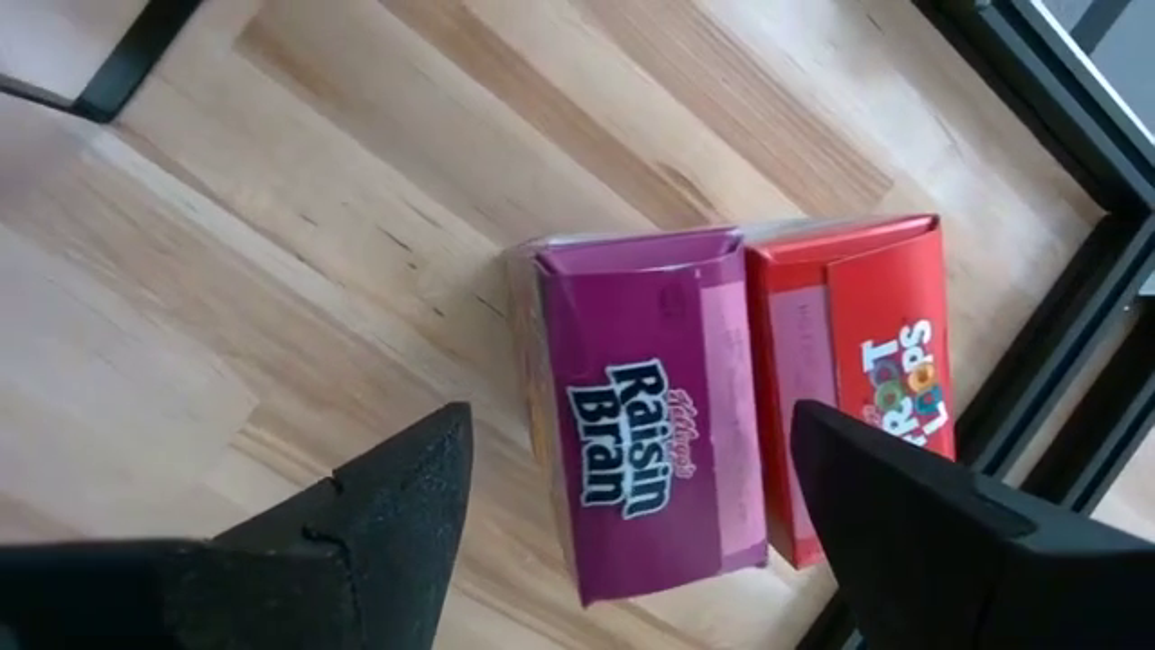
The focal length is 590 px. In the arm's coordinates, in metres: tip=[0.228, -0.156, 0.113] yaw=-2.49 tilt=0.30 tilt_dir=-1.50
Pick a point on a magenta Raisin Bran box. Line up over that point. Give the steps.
Magenta Raisin Bran box: pixel (641, 425)
Where the gripper would land: (646, 424)
Gap right in the image ≈ -0.002 m
Gap up in the image ≈ 0.000 m
Image right, in the arm's axes = (cos(yaw), sin(yaw)) = (cos(-2.49), sin(-2.49)) = (-0.795, -0.606)
Image up, in the arm's axes = (-sin(yaw), cos(yaw)) = (0.606, -0.795)
Move = gap right × image right + gap up × image up = -0.002 × (-0.795, -0.606) + 0.000 × (0.606, -0.795) = (0.002, 0.001) m
Goal = tip + move = (0.228, -0.156) + (0.002, 0.001) = (0.230, -0.155) m
Distance to move = √(0.002² + 0.001²) = 0.002 m
Already lined up (within 0.02 m)? 0.002 < 0.02, so yes
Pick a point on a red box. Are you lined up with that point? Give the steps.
Red box: pixel (867, 389)
Where the gripper would land: (646, 424)
Gap right in the image ≈ 0.049 m
Gap up in the image ≈ 0.004 m
Image right, in the arm's axes = (cos(yaw), sin(yaw)) = (cos(-2.49), sin(-2.49)) = (-0.795, -0.606)
Image up, in the arm's axes = (-sin(yaw), cos(yaw)) = (0.606, -0.795)
Move = gap right × image right + gap up × image up = 0.049 × (-0.795, -0.606) + 0.004 × (0.606, -0.795) = (-0.037, -0.033) m
Goal = tip + move = (0.228, -0.156) + (-0.037, -0.033) = (0.191, -0.189) m
Distance to move = √((-0.037)² + (-0.033)²) = 0.050 m
Lined up (within 0.02 m)? 0.050 ≥ 0.02, so no
